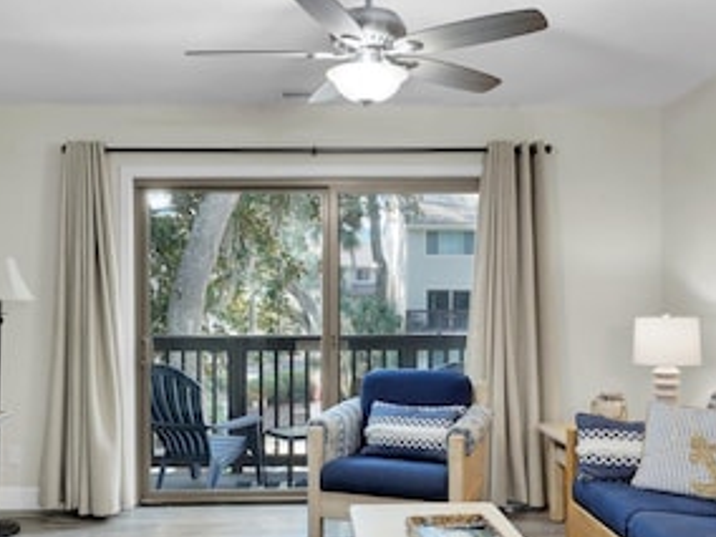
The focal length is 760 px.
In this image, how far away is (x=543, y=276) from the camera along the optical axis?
4.64 m

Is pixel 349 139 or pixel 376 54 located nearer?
pixel 376 54

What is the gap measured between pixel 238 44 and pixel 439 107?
5.01 feet

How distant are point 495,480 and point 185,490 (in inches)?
75.2

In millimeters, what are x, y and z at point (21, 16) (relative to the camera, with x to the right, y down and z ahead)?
(-1419, -1051, 3197)

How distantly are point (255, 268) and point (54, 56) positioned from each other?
1712 millimetres

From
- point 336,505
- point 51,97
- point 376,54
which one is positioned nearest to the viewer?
point 376,54

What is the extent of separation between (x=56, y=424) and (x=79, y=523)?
581 millimetres

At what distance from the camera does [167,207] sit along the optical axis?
15.6ft

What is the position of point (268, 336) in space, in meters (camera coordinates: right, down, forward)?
(-0.57, 0.44, 4.77)

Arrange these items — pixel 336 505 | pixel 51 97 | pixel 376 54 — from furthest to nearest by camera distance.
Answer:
pixel 51 97 → pixel 336 505 → pixel 376 54

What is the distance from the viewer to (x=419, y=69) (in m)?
3.68

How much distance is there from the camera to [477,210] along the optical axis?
187 inches

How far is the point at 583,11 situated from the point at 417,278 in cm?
202

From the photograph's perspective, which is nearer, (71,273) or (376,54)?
(376,54)

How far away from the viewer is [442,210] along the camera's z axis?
4.85m

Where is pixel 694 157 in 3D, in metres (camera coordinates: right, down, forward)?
(1.88, -0.61, 4.43)

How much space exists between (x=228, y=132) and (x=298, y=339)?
1344 mm

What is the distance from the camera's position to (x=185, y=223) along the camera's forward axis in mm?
4764

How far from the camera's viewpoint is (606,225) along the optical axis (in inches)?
189

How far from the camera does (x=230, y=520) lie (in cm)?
428

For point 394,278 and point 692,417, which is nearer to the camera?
point 692,417

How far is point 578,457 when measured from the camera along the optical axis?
139 inches
